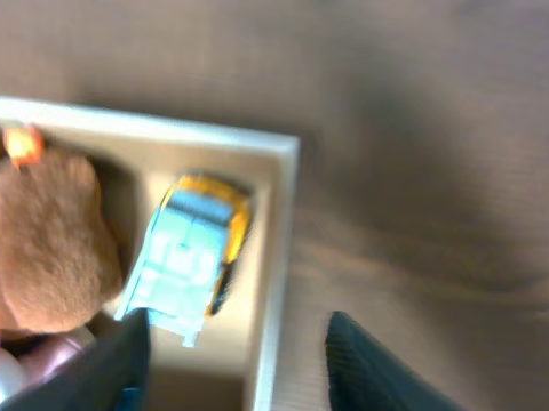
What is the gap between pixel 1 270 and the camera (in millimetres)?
169

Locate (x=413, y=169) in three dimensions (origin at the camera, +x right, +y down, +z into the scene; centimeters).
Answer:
(11.3, -2.9, 31.6)

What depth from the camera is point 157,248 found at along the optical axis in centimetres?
20.3

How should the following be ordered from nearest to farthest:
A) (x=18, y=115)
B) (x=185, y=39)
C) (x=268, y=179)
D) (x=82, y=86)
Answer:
(x=18, y=115) → (x=268, y=179) → (x=82, y=86) → (x=185, y=39)

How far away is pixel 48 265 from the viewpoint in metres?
0.18

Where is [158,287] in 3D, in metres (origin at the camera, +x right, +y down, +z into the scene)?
(-0.066, 0.047, 0.206)

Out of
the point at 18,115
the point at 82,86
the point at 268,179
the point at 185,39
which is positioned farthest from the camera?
the point at 185,39

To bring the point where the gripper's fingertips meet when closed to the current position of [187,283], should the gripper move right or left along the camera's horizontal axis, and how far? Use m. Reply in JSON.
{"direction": "left", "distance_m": 0.040}

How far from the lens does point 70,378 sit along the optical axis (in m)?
0.06

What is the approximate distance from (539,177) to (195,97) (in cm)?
29.3

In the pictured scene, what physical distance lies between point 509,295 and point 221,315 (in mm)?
221

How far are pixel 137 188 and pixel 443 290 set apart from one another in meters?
0.25

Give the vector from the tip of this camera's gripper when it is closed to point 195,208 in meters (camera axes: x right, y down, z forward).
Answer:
(-0.037, -0.033, 0.119)

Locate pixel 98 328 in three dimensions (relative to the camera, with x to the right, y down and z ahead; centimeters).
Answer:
(-12.7, 8.9, 25.7)

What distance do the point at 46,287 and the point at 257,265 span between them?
0.477 ft

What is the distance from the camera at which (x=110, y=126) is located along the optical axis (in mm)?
191

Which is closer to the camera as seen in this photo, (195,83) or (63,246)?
(63,246)

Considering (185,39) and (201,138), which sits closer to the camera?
(201,138)

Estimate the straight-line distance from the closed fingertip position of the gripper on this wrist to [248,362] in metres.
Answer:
0.19

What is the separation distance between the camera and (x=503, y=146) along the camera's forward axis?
33.0 cm

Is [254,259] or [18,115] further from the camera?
[254,259]

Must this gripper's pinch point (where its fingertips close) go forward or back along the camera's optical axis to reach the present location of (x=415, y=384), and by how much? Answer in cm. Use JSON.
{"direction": "back", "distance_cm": 2.9}

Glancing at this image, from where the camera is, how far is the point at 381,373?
0.07 meters

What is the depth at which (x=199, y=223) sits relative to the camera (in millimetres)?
206

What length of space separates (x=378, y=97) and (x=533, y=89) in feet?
0.46

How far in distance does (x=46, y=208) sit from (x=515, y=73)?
0.39m

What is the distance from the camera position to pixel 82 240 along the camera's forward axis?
0.20 m
